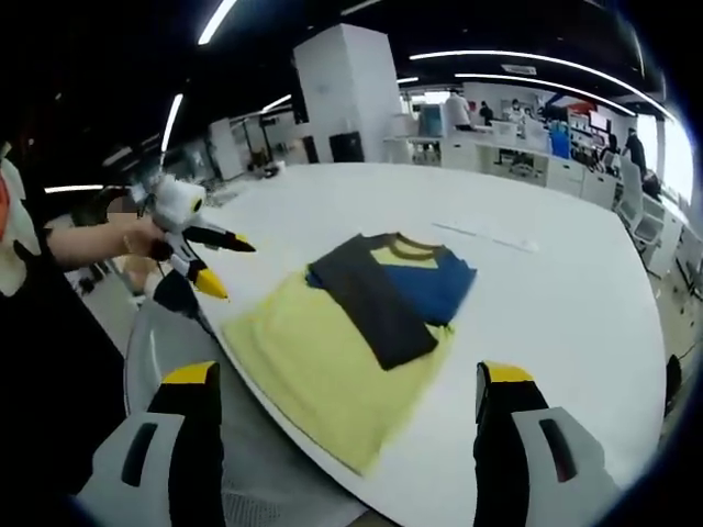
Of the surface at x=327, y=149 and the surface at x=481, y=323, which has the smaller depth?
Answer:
surface at x=481, y=323
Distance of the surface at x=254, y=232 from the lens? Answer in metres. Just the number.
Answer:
0.78
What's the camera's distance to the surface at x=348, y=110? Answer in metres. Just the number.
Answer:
2.54
